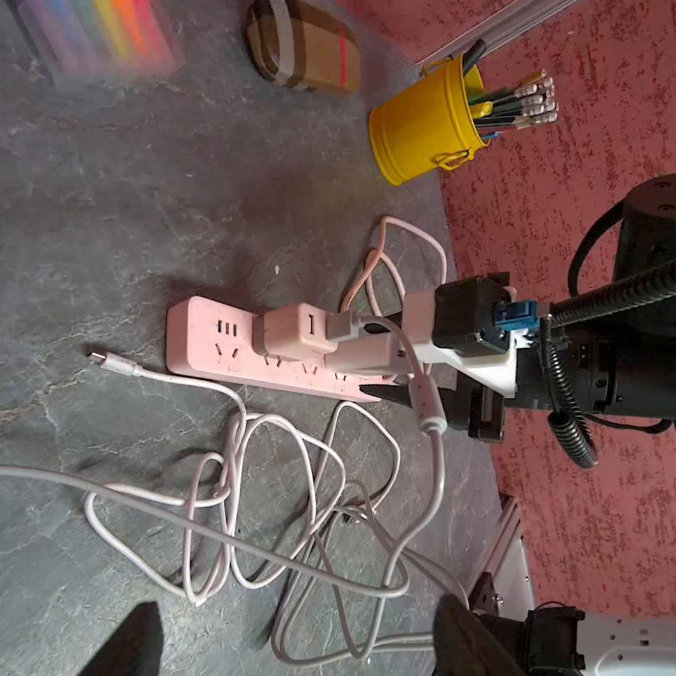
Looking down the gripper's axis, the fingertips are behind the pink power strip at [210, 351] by 7.2 in.
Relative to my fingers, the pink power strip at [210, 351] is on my left.
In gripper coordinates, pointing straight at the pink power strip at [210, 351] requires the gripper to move down.
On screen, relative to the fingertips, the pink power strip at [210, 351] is higher.
